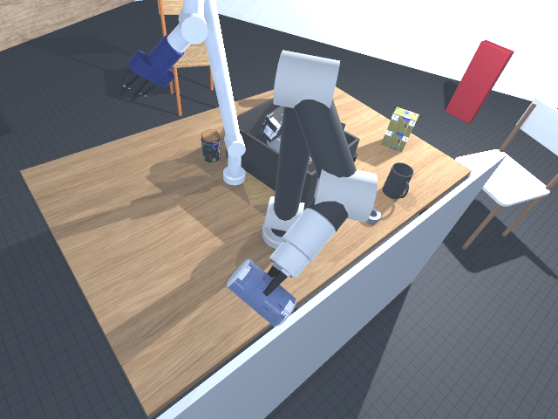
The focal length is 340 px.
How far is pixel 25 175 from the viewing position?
3.958 feet

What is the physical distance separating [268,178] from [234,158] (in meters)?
0.15

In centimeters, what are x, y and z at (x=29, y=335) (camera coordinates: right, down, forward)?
(-119.8, 60.4, 165.2)

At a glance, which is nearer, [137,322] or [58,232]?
[137,322]

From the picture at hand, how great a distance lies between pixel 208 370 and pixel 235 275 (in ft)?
1.23

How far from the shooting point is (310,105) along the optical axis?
62.4 centimetres

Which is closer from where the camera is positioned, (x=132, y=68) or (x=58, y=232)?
(x=132, y=68)

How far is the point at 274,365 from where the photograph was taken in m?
0.95

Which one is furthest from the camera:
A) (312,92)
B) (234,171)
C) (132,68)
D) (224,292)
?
(234,171)

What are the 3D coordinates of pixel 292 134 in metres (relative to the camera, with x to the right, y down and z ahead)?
(0.028, -0.156, 0.723)

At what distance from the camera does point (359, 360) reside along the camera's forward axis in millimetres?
1740

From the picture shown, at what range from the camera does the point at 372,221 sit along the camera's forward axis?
1222 mm

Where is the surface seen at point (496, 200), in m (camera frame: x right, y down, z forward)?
(1.270, -0.053, 2.011)

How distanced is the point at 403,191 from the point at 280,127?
52.6 centimetres

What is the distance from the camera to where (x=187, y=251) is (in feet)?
3.50

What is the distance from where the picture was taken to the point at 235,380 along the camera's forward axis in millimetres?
778

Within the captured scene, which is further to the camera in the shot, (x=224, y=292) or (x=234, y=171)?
(x=234, y=171)

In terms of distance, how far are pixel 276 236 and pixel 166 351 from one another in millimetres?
452

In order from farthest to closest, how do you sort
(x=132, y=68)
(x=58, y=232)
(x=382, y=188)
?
(x=382, y=188)
(x=58, y=232)
(x=132, y=68)

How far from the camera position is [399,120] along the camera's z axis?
1458 mm

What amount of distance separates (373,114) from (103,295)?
1435 mm

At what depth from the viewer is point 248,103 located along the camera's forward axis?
168.3cm

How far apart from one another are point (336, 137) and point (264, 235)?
0.54 metres
